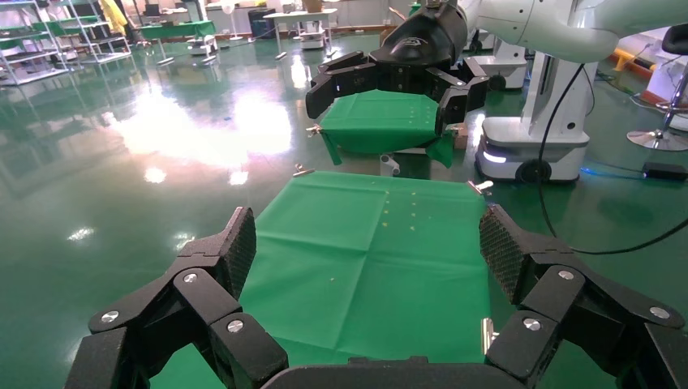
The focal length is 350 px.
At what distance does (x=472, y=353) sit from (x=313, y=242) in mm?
454

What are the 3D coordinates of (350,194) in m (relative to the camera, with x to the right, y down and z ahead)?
(0.019, -0.015, 1.124)

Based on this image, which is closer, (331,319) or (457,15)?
(457,15)

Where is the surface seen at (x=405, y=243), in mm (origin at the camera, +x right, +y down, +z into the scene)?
(155, 115, 910)

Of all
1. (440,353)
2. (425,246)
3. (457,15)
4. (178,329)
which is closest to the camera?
(178,329)

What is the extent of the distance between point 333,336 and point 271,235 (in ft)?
1.196

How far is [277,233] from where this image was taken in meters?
0.955

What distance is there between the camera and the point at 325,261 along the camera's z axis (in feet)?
2.825

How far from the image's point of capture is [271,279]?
0.814 meters

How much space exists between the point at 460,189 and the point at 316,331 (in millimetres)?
695

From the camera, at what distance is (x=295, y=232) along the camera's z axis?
0.959m

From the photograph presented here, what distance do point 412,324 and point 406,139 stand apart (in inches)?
48.27

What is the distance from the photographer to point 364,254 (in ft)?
2.877

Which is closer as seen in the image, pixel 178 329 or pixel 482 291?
pixel 178 329

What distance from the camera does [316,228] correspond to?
0.976m

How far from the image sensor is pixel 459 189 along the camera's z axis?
1.148 meters

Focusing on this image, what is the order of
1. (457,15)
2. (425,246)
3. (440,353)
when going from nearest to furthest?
(457,15)
(440,353)
(425,246)

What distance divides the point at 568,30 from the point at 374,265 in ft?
1.924

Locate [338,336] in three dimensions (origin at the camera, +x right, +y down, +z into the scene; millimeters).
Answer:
(-12, 266, 679)

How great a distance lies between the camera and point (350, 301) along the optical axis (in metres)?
0.754

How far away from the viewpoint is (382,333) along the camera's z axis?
2.235 feet

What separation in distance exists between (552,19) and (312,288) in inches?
26.00

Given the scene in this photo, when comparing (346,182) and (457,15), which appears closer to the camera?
(457,15)
